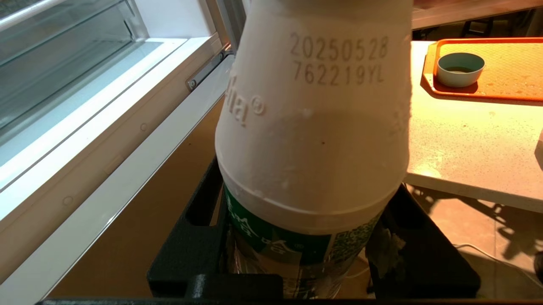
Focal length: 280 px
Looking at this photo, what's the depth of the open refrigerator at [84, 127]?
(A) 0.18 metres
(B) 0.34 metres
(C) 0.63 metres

(B)

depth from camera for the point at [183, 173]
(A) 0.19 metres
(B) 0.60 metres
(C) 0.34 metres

(C)

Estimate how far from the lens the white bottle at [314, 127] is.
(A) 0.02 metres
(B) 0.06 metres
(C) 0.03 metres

(B)

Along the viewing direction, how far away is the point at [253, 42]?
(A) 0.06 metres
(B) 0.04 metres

(A)

